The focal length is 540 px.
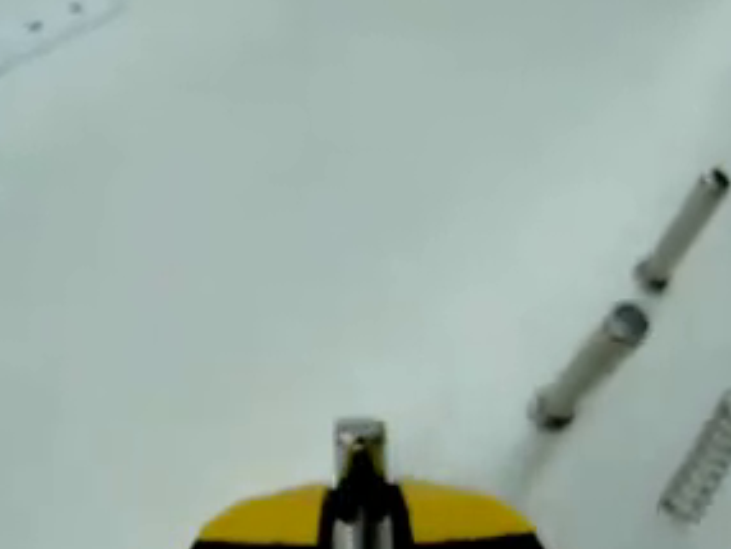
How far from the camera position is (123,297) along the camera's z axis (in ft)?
0.60

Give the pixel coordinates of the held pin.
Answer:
(359, 527)

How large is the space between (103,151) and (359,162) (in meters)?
0.12

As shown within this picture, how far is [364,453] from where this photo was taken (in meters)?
0.11

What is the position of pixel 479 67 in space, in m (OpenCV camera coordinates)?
(0.063, -0.112, 0.277)

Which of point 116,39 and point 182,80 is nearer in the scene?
point 182,80

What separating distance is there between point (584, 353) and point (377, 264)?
87 millimetres

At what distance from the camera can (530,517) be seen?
0.15 m

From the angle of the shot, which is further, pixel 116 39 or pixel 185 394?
pixel 116 39

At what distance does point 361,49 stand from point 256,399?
202 mm

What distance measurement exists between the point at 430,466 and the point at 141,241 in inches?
5.25

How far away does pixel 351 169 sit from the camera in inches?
8.87

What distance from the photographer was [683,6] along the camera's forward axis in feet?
1.21

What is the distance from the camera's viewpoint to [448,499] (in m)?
0.10

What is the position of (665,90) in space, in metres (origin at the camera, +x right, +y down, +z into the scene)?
(0.185, -0.109, 0.282)

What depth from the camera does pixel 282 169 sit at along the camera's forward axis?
223 millimetres

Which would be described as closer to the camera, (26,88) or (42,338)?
(42,338)

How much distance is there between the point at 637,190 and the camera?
9.04 inches
